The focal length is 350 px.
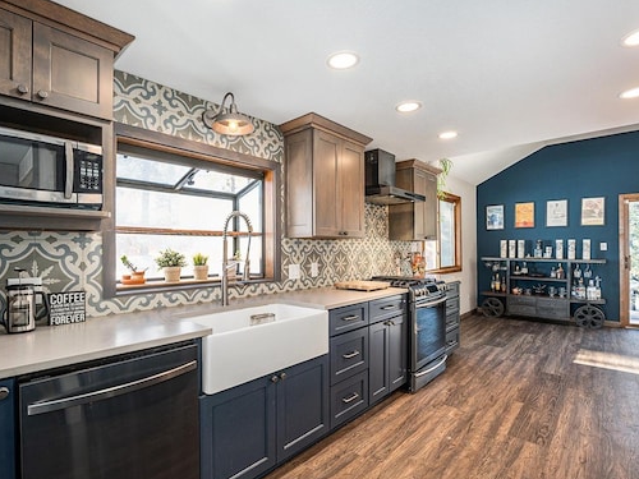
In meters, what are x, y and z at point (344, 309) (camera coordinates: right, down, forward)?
(0.17, 0.51, 2.56)

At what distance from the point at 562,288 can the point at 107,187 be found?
7.11 metres

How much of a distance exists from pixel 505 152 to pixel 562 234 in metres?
1.81

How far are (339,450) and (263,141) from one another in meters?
2.37

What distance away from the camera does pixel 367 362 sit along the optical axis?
9.10ft

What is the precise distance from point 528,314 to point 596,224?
184 cm

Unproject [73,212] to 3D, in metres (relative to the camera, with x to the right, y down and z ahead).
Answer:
(-1.11, -0.12, 1.51)

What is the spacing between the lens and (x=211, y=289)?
2.50 m

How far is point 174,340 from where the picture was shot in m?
1.51

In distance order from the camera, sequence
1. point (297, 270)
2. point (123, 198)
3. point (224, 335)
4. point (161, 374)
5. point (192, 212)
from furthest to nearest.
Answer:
point (297, 270), point (192, 212), point (123, 198), point (224, 335), point (161, 374)

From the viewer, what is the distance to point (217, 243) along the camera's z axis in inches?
109

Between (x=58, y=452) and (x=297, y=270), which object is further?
(x=297, y=270)

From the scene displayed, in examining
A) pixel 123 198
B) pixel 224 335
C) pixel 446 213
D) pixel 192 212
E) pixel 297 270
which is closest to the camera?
pixel 224 335

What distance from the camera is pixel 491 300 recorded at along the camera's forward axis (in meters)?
6.78

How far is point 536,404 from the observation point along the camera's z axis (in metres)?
3.05

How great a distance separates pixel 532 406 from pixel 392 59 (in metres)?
2.89

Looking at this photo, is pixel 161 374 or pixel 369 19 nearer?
pixel 161 374

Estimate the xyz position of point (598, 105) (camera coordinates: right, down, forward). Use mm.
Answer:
(2096, -1008, 2870)

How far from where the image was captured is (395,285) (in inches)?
140

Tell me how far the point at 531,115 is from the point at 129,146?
3.07 m

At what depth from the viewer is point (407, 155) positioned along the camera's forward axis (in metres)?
4.25

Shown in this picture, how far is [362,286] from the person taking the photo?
3.20 meters

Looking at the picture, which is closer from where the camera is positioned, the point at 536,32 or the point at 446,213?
the point at 536,32
